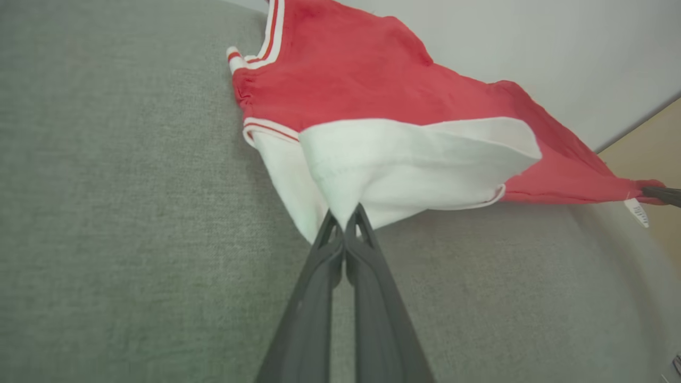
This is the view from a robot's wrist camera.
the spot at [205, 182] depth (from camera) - 13.7 cm
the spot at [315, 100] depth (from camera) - 20.6 cm
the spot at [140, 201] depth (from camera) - 12.0 cm
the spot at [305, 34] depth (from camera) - 25.7 cm
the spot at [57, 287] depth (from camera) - 9.4 cm
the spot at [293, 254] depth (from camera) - 13.8 cm
